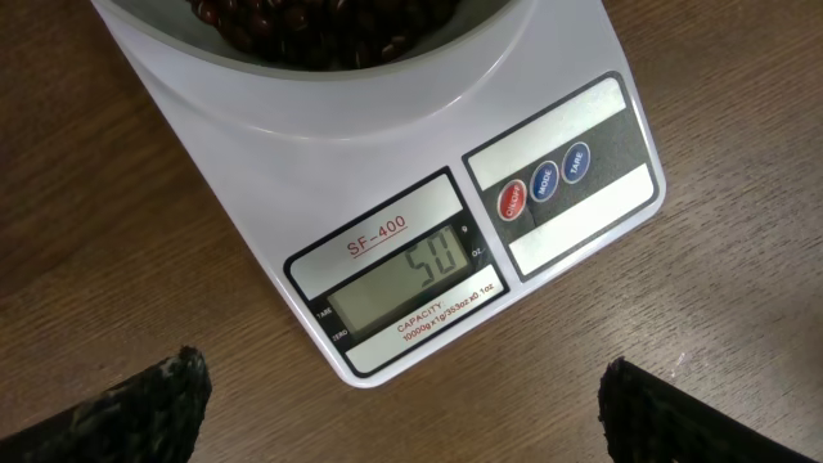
Q1. longest dimension the display at pixel (421, 270)
A rough figure will do. Reply in plain English.
A1. It comes to about 51 millimeters.

Q2. the depth at the scale? A rough figure will do. Reply in plain English.
A2. Roughly 148 millimeters.

